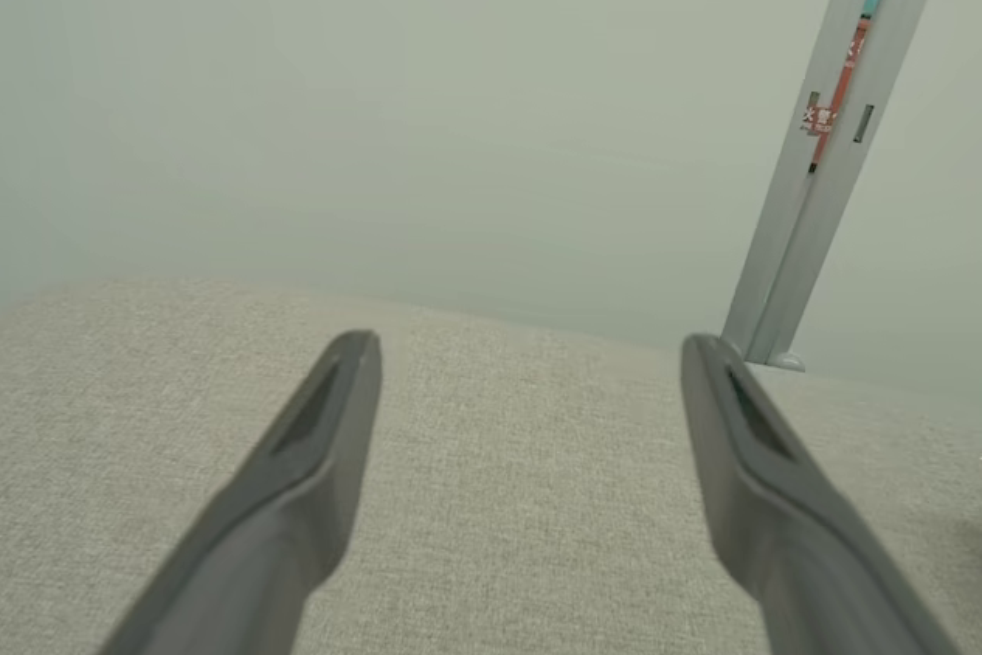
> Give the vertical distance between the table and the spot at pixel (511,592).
~0.0 inches.
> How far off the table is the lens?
~8.3 inches.
